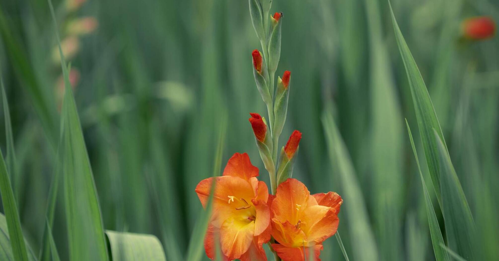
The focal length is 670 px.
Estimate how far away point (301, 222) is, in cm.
51.6
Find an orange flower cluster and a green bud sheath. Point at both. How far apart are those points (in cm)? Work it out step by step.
Orange flower cluster: at (265, 215), depth ~ 48.6 cm
Green bud sheath: at (280, 107), depth ~ 52.2 cm
Difference across the image ~ 8.0 cm
Depth difference = 52.2 - 48.6 = 3.6 cm
Straight-line distance = sqrt(difference across the image**2 + depth difference**2) = sqrt(8.0**2 + 3.6**2) = 8.8 cm
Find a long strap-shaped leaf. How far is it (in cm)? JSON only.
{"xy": [438, 159], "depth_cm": 58.7}
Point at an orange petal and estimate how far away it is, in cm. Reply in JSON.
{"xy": [223, 196], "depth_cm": 53.2}
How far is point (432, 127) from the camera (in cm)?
58.9
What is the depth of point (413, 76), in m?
0.606
